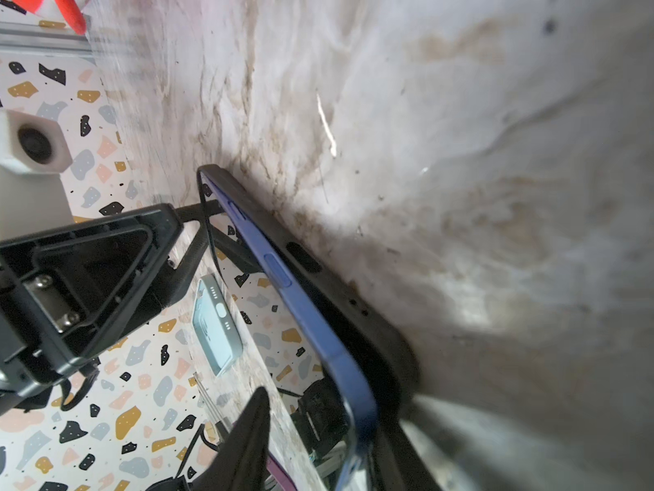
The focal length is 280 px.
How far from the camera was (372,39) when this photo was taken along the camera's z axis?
6.5cm

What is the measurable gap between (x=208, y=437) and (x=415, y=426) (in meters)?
0.757

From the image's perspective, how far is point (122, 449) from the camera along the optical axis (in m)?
0.584

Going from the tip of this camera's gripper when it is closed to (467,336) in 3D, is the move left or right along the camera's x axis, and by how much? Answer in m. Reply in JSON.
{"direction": "right", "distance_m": 0.038}

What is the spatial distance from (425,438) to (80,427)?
0.765 m

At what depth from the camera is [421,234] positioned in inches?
2.73

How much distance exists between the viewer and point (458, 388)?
0.074 m

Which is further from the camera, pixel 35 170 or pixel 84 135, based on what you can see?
pixel 84 135

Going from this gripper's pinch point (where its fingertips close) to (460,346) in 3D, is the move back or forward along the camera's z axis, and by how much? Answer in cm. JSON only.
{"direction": "back", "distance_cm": 2.5}

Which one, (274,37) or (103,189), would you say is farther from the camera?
(103,189)

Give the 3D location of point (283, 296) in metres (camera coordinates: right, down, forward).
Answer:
(-0.014, 0.015, 0.088)

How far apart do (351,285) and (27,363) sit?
15.8cm

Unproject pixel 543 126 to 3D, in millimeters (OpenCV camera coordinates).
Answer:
(35, -18, 46)

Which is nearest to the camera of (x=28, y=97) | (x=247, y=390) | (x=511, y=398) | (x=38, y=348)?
(x=511, y=398)

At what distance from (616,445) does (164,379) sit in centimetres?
77.5

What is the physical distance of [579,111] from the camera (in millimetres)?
43

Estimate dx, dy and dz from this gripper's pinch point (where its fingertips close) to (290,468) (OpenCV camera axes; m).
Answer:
(-0.025, 0.114, 0.122)

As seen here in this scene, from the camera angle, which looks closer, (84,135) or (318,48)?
(318,48)

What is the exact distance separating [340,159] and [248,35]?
0.063m

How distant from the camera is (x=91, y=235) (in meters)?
0.133

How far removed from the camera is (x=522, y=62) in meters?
0.046

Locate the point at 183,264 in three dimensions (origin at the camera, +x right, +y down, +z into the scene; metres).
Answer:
(-0.101, 0.012, 0.190)

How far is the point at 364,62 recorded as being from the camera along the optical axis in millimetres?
68

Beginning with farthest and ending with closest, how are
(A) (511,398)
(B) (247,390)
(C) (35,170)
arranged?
1. (B) (247,390)
2. (C) (35,170)
3. (A) (511,398)

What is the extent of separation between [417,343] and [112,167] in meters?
0.739

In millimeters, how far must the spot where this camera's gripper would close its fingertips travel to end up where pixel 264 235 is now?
59

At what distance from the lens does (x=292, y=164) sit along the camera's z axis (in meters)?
0.104
